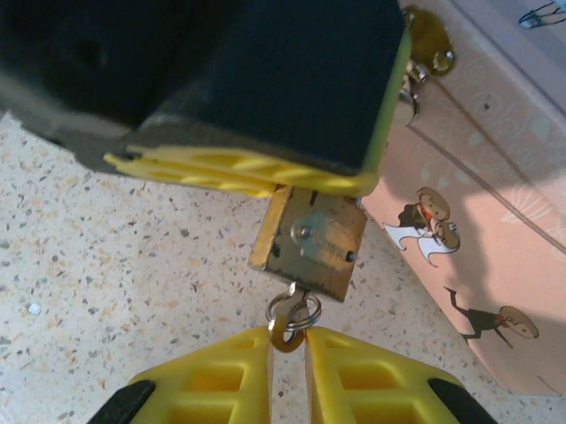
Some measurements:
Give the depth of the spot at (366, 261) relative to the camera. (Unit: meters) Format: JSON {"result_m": 0.161}
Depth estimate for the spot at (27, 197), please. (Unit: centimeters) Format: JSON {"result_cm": 14.6}
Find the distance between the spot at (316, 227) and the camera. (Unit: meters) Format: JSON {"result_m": 0.084}
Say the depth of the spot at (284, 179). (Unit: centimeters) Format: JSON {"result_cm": 7.1}
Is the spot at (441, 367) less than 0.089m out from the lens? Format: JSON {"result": false}
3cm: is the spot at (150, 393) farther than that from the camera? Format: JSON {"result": true}
